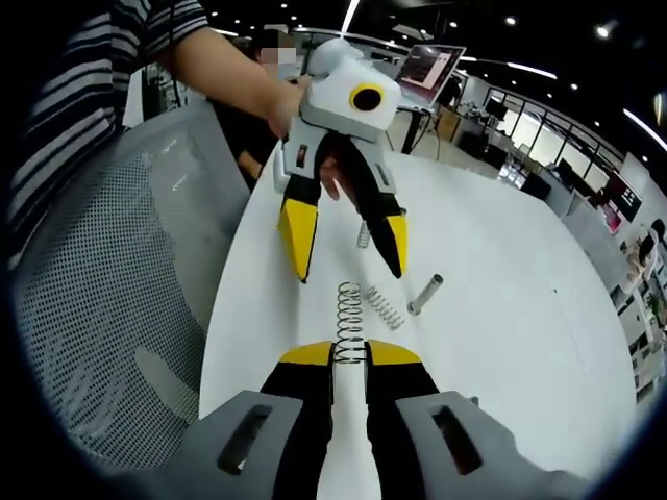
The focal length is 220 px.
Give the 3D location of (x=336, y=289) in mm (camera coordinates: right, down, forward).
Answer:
(-7, 44, 234)

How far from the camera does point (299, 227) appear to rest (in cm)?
13.0

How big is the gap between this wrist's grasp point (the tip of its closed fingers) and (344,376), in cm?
6.5

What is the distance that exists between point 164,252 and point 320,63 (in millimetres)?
229

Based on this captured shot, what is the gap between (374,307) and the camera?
0.739 feet

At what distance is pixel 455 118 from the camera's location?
11.481 feet

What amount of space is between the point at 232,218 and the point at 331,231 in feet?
0.482

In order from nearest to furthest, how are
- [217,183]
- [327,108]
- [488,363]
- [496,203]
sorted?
[327,108] < [488,363] < [217,183] < [496,203]

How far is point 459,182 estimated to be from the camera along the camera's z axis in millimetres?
541

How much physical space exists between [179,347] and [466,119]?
5.059 m

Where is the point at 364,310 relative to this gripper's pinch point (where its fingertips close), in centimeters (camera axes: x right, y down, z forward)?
(1.8, 0.3, 9.4)

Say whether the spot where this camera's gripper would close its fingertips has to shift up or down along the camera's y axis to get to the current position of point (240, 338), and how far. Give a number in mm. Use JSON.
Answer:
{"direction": "down", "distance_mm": 21}

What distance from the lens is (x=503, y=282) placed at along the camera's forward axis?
11.33 inches

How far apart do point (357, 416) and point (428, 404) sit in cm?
13.2

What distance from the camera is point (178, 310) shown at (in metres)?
0.174

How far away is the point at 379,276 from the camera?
257 millimetres

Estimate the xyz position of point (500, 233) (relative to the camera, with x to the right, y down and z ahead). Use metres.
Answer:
(0.349, -0.031, 0.398)

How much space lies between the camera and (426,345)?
0.200m

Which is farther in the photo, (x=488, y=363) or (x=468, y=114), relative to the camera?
(x=468, y=114)

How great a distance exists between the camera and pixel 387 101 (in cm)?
14.2

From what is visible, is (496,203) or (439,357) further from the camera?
(496,203)

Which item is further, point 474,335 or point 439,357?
point 474,335

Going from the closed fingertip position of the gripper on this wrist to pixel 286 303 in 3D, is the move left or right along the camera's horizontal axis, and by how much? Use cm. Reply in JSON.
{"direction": "left", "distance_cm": 6.0}

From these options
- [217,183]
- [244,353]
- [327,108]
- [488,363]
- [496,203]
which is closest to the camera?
[327,108]

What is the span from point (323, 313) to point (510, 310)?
0.270 m

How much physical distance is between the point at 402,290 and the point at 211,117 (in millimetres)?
345

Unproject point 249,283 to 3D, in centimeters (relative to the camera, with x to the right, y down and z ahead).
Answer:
(-9.8, 3.8, 21.7)
